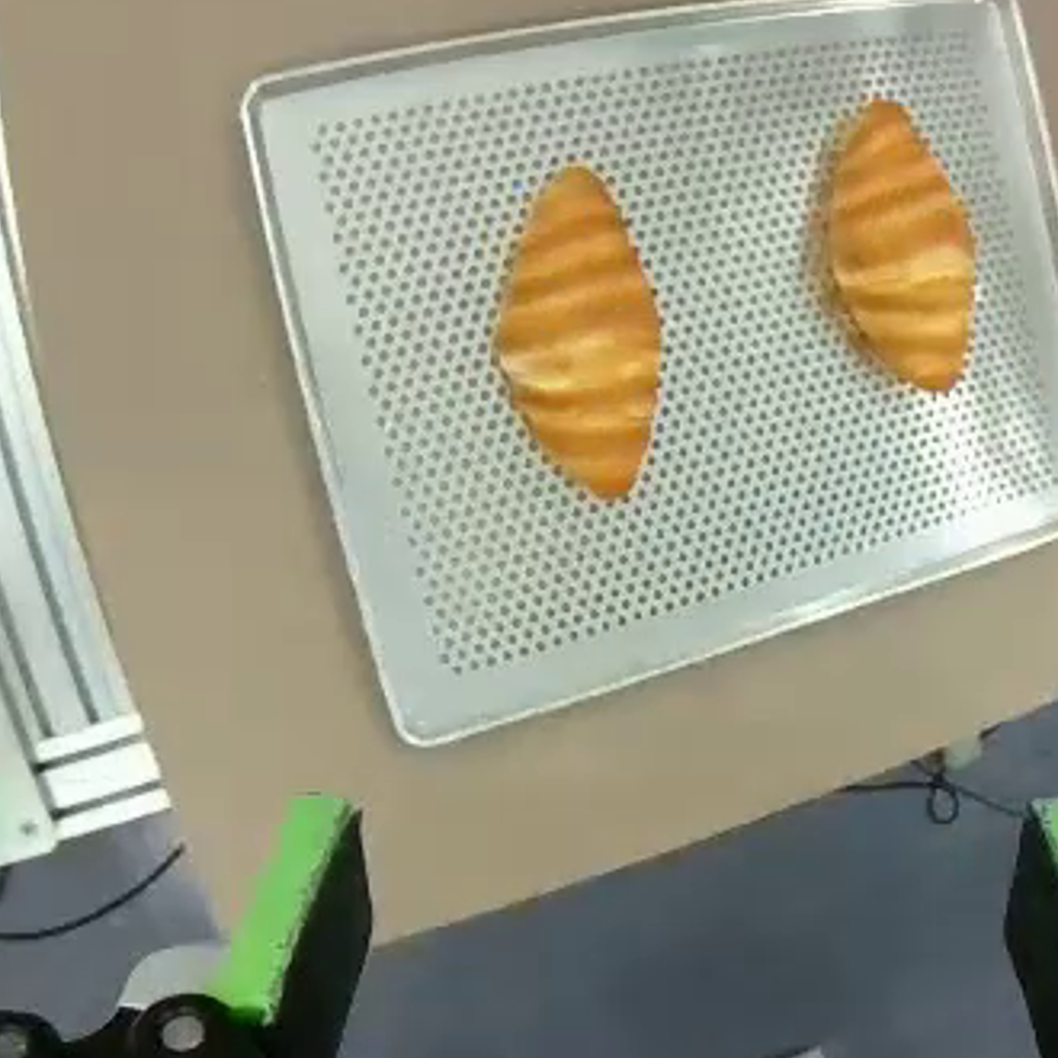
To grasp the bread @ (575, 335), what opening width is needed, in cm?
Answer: 7.1 centimeters
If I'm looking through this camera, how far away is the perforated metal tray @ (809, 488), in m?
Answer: 0.578 meters
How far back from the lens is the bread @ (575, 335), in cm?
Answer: 48.7 centimeters
